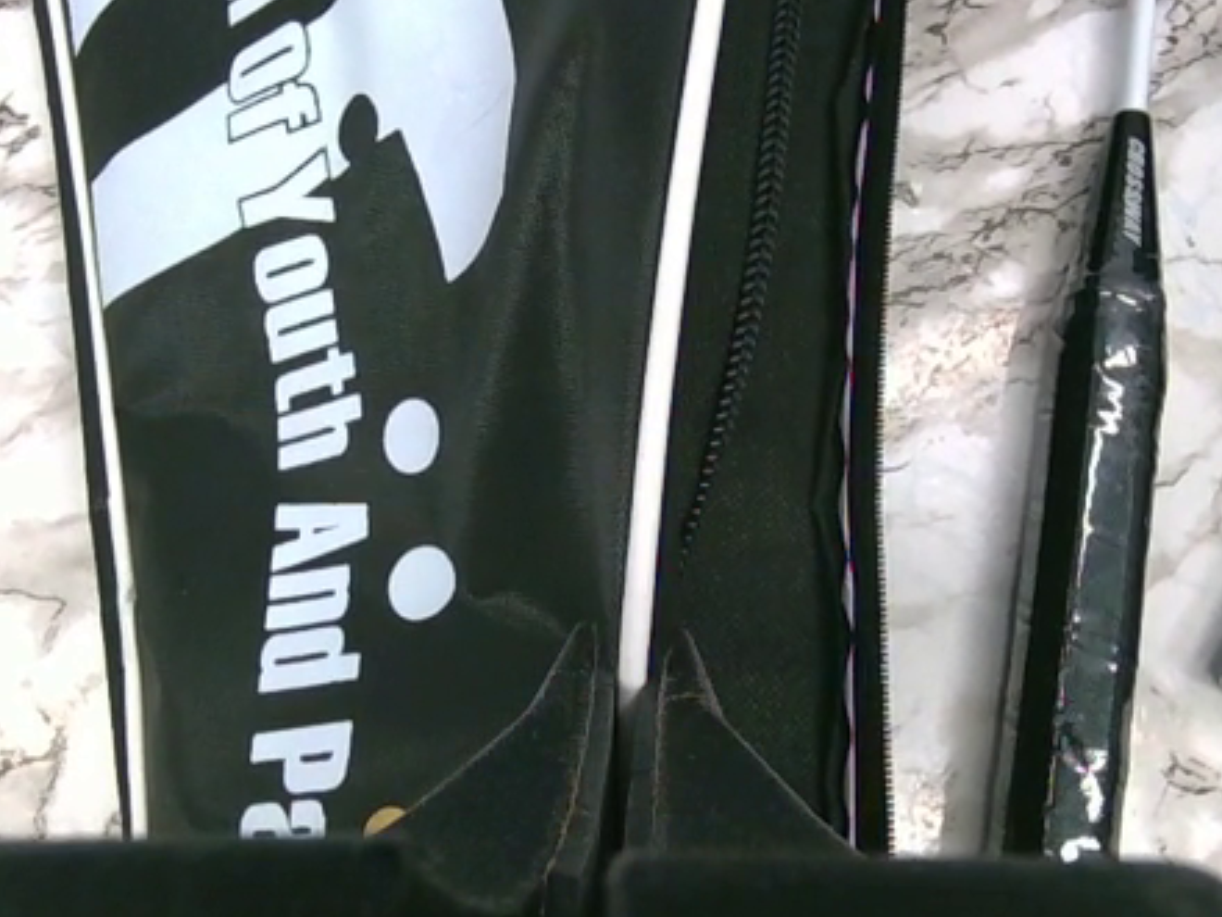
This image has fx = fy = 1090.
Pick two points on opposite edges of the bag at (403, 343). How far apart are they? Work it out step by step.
Physical size: about 17.6 cm
Endpoints: (79, 343), (879, 343)
Size in the image = 879 - 79 = 800 px
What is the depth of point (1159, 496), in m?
0.257
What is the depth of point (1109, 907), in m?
0.033
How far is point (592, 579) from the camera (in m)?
0.150
